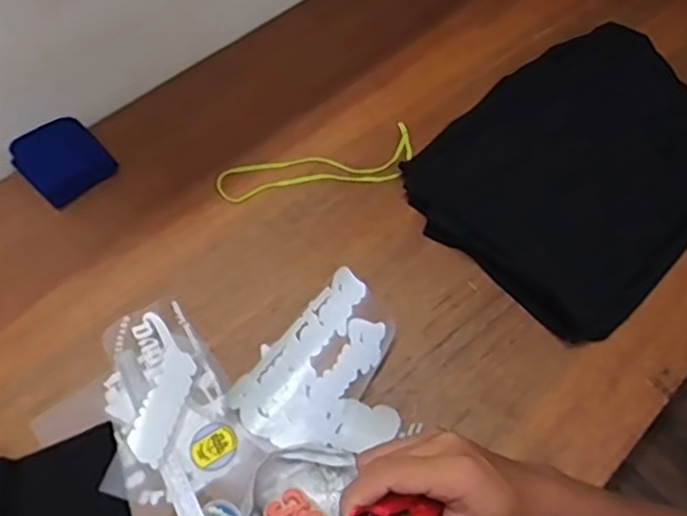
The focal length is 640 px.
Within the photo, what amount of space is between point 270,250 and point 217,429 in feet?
0.842

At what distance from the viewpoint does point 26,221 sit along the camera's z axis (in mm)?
976

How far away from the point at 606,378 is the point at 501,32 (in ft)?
2.110

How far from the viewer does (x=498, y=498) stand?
357 millimetres

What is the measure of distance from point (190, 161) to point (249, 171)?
8.8 centimetres

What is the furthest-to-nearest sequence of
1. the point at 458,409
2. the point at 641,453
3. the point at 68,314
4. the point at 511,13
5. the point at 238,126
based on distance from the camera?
1. the point at 641,453
2. the point at 511,13
3. the point at 238,126
4. the point at 68,314
5. the point at 458,409

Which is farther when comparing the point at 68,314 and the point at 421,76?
the point at 421,76

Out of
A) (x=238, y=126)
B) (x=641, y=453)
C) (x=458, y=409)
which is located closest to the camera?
(x=458, y=409)

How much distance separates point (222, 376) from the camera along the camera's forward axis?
854 mm

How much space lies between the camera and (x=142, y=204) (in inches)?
38.10

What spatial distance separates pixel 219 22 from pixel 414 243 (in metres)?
0.511

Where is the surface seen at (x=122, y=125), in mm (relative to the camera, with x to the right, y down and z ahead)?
(-334, -204, 1005)

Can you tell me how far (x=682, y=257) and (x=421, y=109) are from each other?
469 millimetres

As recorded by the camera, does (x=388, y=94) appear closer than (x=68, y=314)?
No

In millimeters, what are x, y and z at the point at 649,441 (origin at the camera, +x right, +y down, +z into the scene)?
(749, 450, 1522)

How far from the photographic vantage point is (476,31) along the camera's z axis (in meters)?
1.108

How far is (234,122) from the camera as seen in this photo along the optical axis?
1.019m

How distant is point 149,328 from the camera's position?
2.919 ft

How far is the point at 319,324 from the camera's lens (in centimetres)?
87.4

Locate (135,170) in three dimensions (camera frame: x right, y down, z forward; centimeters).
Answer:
(-30.9, -13.3, 99.3)

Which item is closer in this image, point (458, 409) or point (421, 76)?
point (458, 409)

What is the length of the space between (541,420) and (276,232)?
45.4cm

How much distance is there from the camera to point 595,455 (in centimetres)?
79.9
